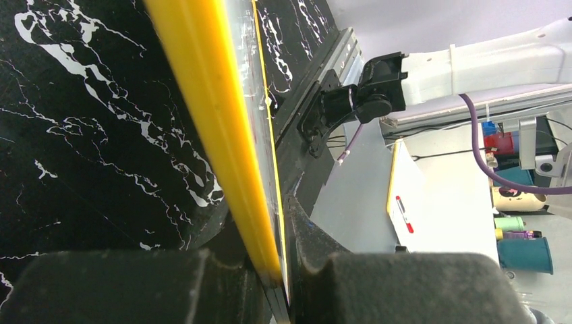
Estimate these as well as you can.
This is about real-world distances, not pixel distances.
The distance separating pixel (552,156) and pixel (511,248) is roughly 175 centimeters.
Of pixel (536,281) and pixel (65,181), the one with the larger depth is pixel (536,281).
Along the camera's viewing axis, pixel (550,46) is 34 centimeters out.
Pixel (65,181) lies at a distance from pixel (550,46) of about 51 centimeters.
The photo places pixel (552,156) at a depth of 75 centimeters.
